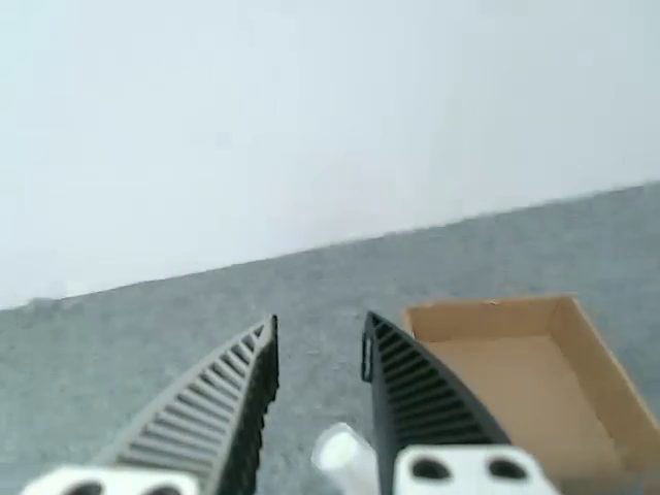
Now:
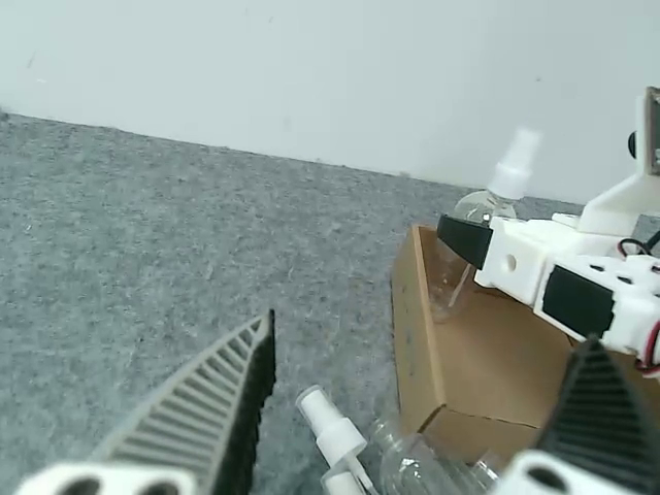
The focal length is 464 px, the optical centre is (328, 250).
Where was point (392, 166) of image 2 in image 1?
[381, 226]
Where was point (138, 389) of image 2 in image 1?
out of view
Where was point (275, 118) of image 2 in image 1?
[269, 226]
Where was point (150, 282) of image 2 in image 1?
hidden
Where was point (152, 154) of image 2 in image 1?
[180, 293]
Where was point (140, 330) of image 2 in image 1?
hidden
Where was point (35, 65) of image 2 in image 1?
[67, 257]
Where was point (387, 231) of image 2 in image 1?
[391, 298]
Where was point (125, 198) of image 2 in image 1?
[171, 348]
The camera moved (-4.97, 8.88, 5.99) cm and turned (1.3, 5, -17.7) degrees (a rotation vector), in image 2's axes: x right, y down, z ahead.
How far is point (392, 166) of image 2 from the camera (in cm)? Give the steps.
Same point in image 1: (381, 226)
Lens distortion: small
Corrected for the turn = (381, 226) rotated by (-1.3, -5, 17.7) degrees = (344, 247)
Disparity in y = 247 - 166 = 81 px
Pixels from centre = 247 - 250 = -3 px
Depth = (focal length * move down - pixels from centre * move ahead) / disparity = (464 * 8.88 - (-3) * 5.99) / 81 = (4120.32 - (-17.97)) / 81 = 4138.29 / 81 = 51.1 cm
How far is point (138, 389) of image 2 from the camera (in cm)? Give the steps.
Same point in image 1: out of view, so can't triangulate
Depth ~ 25.2 cm
